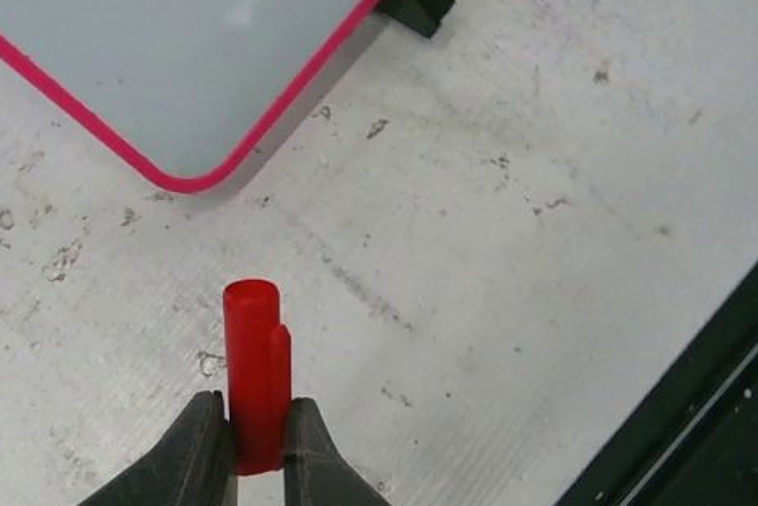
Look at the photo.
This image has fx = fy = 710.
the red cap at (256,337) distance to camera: 13.2cm
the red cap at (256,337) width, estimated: 1.2cm
